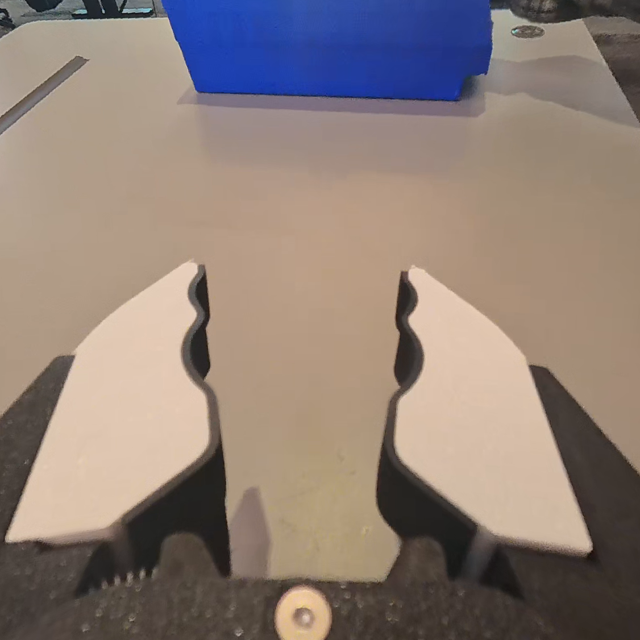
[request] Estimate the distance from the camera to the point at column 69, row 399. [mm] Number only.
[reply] 80
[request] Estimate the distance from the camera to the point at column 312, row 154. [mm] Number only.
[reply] 377
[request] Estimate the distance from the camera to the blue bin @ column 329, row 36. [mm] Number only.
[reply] 388
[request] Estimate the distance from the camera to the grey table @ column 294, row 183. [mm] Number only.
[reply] 352
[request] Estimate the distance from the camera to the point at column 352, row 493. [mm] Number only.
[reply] 203
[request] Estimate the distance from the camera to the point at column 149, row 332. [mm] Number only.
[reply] 96
